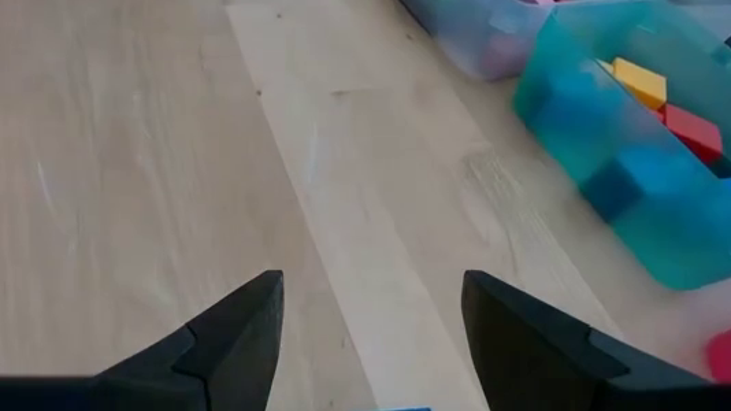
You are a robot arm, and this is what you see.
Q1. The yellow block @ (646, 84) relative to the end effector axis, up/down, as seen from the wrist camera (m)?
A1. Up: 0.030 m

Q2. am i left of the yellow block @ (646, 84)
Reply YES or NO.
A2. YES

Q3. How close are the fingertips to the teal bin @ (682, 222), distance-wise (m)?
A3. 0.214 m

Q4. How far past the fingertips, in the pointing direction, is the yellow block @ (646, 84) (m)?
A4. 0.229 m

